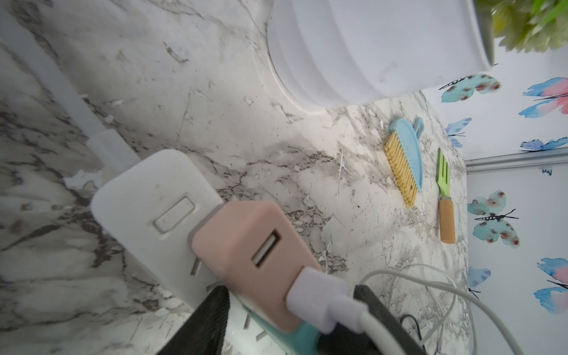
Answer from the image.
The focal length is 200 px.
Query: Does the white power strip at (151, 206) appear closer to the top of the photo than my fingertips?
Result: yes
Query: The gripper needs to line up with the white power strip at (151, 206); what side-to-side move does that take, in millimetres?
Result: left by 53 millimeters
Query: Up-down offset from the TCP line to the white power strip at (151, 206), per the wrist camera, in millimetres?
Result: up by 44 millimeters
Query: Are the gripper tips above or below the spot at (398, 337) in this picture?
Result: above
